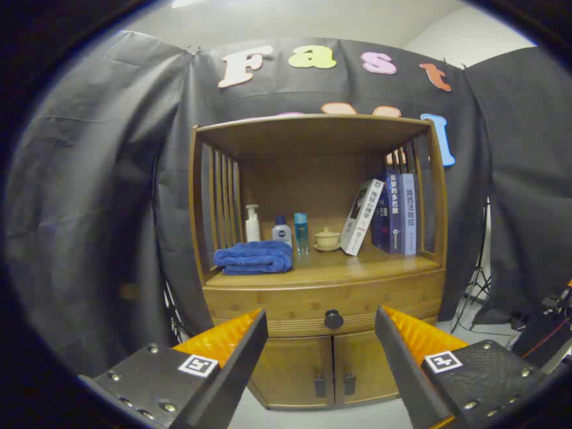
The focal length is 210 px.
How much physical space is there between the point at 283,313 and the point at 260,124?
0.465 metres

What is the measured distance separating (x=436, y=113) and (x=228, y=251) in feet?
3.799

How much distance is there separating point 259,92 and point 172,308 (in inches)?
45.89

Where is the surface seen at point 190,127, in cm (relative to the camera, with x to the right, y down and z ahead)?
(-43.7, -44.4, 81.5)

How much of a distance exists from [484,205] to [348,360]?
1115mm

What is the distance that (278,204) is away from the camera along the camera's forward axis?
76.9 centimetres

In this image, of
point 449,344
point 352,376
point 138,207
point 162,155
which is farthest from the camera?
point 162,155

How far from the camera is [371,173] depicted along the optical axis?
745 millimetres

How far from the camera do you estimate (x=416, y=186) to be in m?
0.498

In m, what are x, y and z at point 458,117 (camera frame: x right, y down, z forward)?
(0.888, -0.647, 0.763)

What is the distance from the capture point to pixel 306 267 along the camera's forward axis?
1.658ft

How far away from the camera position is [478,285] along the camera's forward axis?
86.0 centimetres

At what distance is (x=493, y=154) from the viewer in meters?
0.736

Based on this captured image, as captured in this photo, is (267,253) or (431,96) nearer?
(267,253)

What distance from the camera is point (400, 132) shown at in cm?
47.2

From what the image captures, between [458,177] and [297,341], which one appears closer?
[297,341]

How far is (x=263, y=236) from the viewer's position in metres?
0.769

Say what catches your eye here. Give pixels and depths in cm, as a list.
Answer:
- white pump bottle [252, 224]: 69.2 cm
- round black knob [333, 320]: 35.1 cm
- small lotion bottle [282, 232]: 69.3 cm
- tabletop [350, 264]: 49.6 cm
- lidded cup [328, 239]: 64.5 cm
- folded blue towel [254, 257]: 46.5 cm
